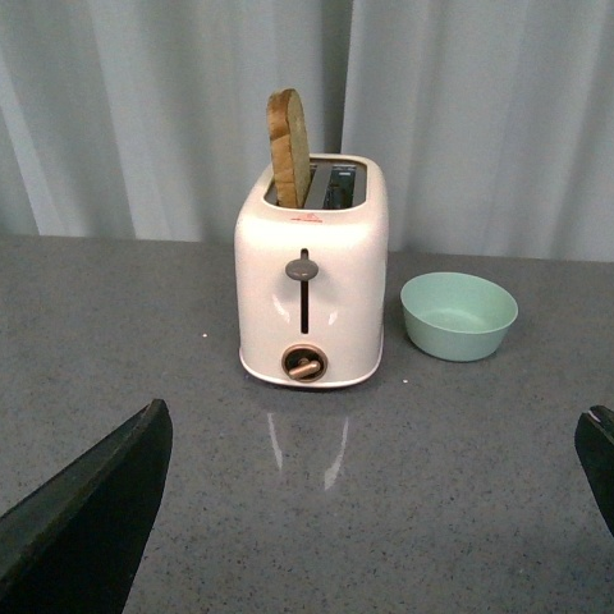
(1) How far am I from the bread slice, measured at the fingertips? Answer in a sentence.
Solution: The gap between the jaw tips and the bread slice is about 14.3 in.
